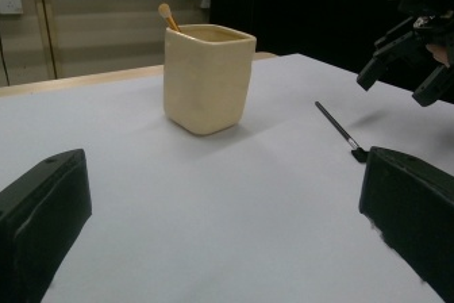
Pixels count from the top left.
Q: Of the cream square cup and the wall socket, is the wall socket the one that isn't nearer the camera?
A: yes
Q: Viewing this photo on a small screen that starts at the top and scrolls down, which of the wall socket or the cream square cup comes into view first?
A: the wall socket
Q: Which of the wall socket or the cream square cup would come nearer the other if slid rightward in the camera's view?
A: the wall socket
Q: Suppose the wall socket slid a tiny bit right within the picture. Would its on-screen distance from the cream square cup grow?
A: no
